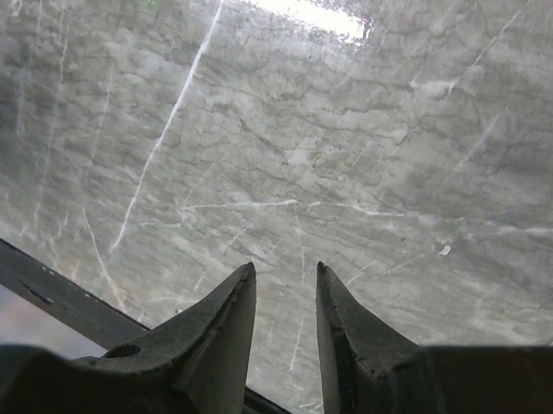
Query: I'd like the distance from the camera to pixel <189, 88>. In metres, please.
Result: It's about 0.226 m away.
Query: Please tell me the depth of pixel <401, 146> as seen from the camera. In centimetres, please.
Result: Maybe 18.6 cm.
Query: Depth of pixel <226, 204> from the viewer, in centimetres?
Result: That's 26.8 cm.
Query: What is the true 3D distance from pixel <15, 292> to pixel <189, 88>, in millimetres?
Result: About 506 mm, straight-line.
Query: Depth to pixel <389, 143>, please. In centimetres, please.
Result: About 18.7 cm from the camera.
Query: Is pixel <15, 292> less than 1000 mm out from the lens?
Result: yes
